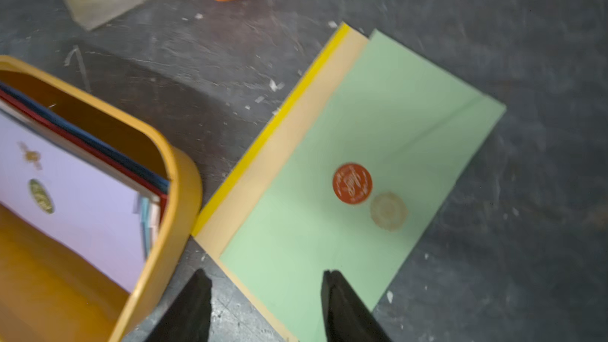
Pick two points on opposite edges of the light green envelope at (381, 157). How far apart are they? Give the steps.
Physical size ~ 22.5 cm
Edges: (273, 314), (442, 69)
Size in the image = sqrt((442 - 273)**2 + (314 - 69)**2) = 298 px
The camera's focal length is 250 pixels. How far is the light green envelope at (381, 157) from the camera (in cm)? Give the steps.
Distance from the camera = focal length * physical size / size in the image = 250 * 22.5 / 298 = 18.9 cm
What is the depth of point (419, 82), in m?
0.20
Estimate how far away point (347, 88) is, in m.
0.22
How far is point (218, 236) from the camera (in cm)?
21.3
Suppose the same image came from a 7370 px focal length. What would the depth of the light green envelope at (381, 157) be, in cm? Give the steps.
Distance from the camera = focal length * physical size / size in the image = 7370 * 22.5 / 298 = 556.5 cm
